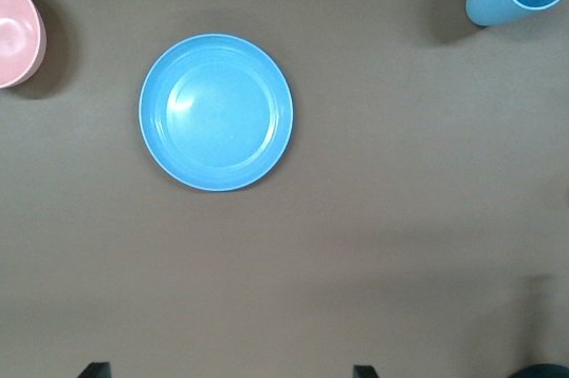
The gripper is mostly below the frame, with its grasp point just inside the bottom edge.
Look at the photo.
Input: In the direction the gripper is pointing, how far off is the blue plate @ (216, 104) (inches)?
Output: 15.9 inches.
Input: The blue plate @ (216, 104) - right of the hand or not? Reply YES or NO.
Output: NO.
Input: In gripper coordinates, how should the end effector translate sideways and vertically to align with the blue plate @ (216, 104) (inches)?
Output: 1.9 inches to the left, then 7.0 inches up.
